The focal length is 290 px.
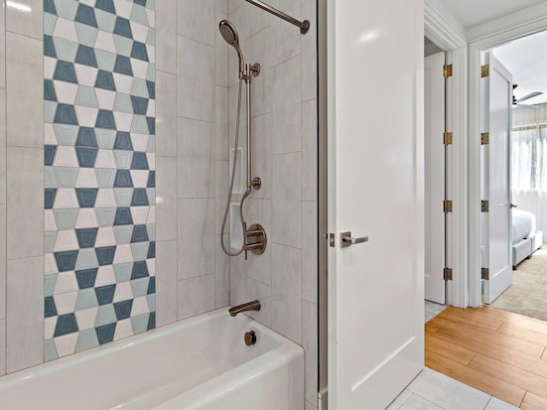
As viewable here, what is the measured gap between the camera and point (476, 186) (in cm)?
257

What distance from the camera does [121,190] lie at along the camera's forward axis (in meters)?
1.46

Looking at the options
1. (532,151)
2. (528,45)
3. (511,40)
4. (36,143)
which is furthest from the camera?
(532,151)

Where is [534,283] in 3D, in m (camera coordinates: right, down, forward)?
(3.03, 0.91, 3.27)

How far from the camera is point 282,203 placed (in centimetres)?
147

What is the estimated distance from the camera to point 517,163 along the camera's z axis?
19.1ft

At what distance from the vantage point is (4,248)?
1.20m

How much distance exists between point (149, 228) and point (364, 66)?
1298 mm

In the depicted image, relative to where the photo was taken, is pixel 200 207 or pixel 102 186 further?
pixel 200 207

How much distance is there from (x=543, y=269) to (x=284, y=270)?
433 cm

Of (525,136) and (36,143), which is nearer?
(36,143)

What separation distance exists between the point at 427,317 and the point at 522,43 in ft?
10.4

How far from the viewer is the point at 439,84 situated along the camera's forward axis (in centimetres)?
267

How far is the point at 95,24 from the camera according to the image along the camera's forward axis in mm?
1368

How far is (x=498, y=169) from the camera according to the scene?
2817mm

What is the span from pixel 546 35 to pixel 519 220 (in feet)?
7.73

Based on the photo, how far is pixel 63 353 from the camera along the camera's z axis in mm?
1328

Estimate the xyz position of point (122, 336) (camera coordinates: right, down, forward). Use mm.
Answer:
(-730, 637, 1473)

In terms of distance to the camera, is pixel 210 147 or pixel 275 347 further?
pixel 210 147

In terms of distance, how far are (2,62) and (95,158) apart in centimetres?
45

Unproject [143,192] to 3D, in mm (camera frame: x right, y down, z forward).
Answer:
(-651, -65, 1519)

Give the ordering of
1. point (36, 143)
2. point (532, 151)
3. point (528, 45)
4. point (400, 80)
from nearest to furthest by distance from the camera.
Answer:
point (36, 143) < point (400, 80) < point (528, 45) < point (532, 151)

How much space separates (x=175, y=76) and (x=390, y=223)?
138 centimetres
